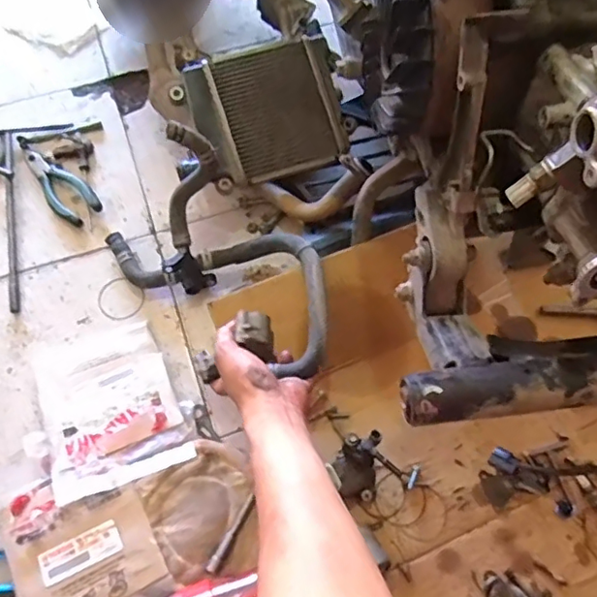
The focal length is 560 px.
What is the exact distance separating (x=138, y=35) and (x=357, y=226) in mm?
450

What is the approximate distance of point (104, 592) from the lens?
1.914 ft

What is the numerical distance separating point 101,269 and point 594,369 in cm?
61.1

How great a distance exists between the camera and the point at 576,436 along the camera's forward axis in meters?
0.667

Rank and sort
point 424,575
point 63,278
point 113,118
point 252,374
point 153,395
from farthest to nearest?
point 113,118
point 63,278
point 153,395
point 424,575
point 252,374

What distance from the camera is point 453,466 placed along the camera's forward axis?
0.657m

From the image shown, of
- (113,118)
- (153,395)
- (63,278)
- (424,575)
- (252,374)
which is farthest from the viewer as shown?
(113,118)

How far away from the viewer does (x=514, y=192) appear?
0.357m

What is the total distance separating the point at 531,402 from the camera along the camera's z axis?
38.3 cm

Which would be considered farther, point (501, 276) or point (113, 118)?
point (113, 118)

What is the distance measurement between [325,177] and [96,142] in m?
0.357

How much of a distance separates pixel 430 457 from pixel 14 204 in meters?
0.666

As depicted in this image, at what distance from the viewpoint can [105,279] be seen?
75.7cm

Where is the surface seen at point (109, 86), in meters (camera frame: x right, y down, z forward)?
(-0.312, -0.348, 0.919)

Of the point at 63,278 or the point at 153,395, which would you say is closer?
the point at 153,395

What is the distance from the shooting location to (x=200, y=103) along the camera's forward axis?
2.405ft

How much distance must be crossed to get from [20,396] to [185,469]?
0.770 ft

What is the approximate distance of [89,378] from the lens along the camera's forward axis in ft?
2.246

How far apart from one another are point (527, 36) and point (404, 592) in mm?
548

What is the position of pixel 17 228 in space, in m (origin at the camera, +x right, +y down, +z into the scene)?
(-0.396, -0.099, 0.790)

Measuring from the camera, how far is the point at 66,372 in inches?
27.22

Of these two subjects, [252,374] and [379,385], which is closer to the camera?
[252,374]

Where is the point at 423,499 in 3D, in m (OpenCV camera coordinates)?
(0.142, 0.229, 0.637)
